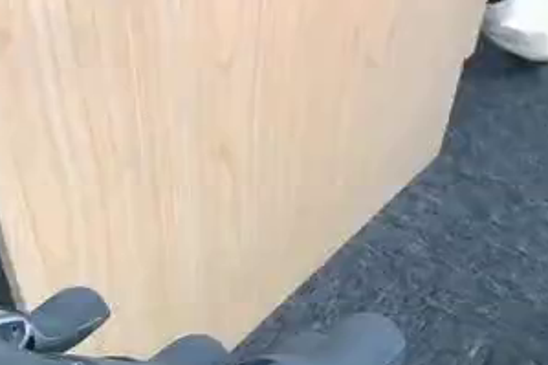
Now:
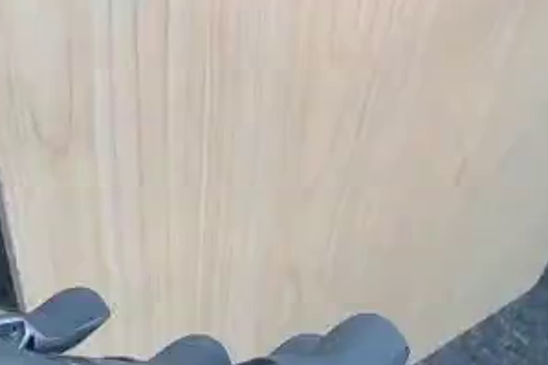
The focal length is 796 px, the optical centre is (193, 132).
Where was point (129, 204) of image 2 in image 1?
[71, 87]
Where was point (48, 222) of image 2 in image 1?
[2, 110]
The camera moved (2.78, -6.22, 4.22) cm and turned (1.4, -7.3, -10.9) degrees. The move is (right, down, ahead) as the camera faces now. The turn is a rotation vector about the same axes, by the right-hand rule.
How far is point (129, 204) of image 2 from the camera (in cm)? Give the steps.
In image 1: (71, 87)
Lens distortion: small
Corrected for the turn = (71, 87) rotated by (-1.4, 7.3, 10.9) degrees = (182, 94)
Disparity in y = 94 - 204 = -110 px
Pixels from centre = 94 - 132 = -38 px
Depth = (focal length × move down - pixels from centre × move ahead) / disparity = (796 × (-6.22) - (-38) × 4.22) / (-110) = (-4951.12 - (-160.36)) / (-110) = -4790.76 / (-110) = 43.6 cm
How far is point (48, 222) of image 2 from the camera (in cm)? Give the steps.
In image 1: (2, 110)
Lens distortion: small
Corrected for the turn = (2, 110) rotated by (-1.4, 7.3, 10.9) degrees = (112, 104)
Disparity in y = 104 - 222 = -118 px
Pixels from centre = 104 - 132 = -28 px
Depth = (focal length × move down - pixels from centre × move ahead) / disparity = (796 × (-6.22) - (-28) × 4.22) / (-118) = (-4951.12 - (-118.16)) / (-118) = -4832.96 / (-118) = 41.0 cm
